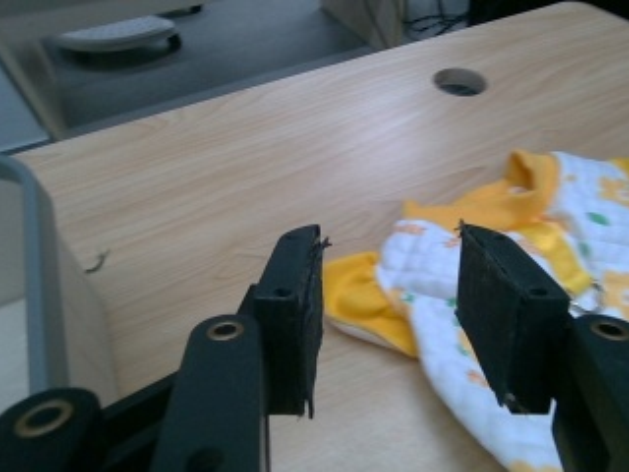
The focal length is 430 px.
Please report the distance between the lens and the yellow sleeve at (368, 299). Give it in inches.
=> The yellow sleeve at (368, 299) appears at a camera distance of 8.7 inches.
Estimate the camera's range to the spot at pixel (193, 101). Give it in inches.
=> Along the camera's viewing axis, the spot at pixel (193, 101) is 52.1 inches out.
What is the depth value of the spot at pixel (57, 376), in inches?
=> Seen from the camera, the spot at pixel (57, 376) lies at a depth of 5.1 inches.
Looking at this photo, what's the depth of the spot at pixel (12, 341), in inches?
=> Along the camera's viewing axis, the spot at pixel (12, 341) is 9.1 inches out.
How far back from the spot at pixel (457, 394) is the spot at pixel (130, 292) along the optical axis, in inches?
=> Seen from the camera, the spot at pixel (130, 292) lies further off than the spot at pixel (457, 394) by about 2.8 inches.
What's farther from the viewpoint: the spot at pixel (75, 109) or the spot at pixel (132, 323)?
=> Between the spot at pixel (75, 109) and the spot at pixel (132, 323), the more distant from the lens is the spot at pixel (75, 109).
